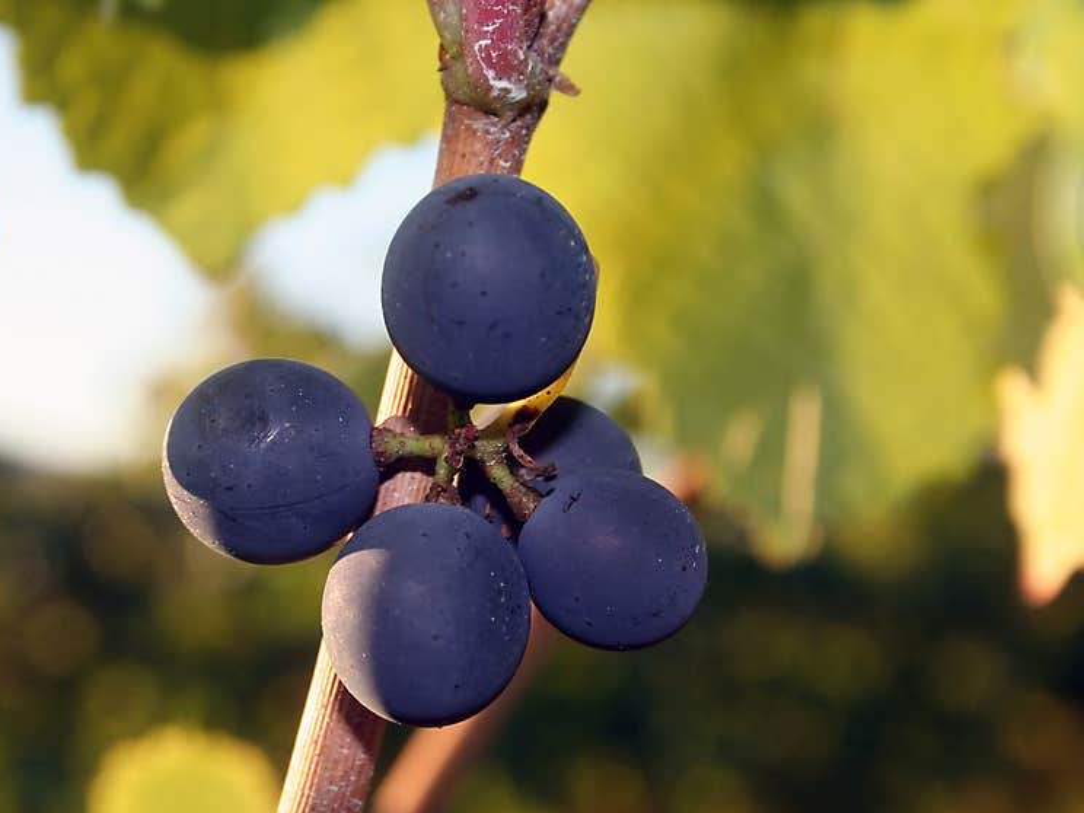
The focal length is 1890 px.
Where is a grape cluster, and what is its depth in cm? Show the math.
Pixel: (487, 481)
Edges: (417, 206), (478, 708)
Apparent size = √((478 - 417)² + (708 - 206)²) = 506 px
True size ≈ 3.4 cm
Depth = focal length · true size / apparent size = 1890 · 3.4 / 506 = 12.7 cm
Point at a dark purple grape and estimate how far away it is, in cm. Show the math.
Pixel: (488, 287)
Edges: (482, 174), (494, 401)
Apparent size = √((494 - 482)² + (401 - 174)²) = 227 px
True size ≈ 1.5 cm
Depth = focal length · true size / apparent size = 1890 · 1.5 / 227 = 12.5 cm
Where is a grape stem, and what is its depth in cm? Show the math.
Pixel: (456, 458)
Edges: (372, 437), (551, 471)
Apparent size = √((551 - 372)² + (471 - 437)²) = 182 px
True size ≈ 1.2 cm
Depth = focal length · true size / apparent size = 1890 · 1.2 / 182 = 12.5 cm
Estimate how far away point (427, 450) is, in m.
0.13
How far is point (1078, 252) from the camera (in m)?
0.12
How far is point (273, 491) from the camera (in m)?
0.13
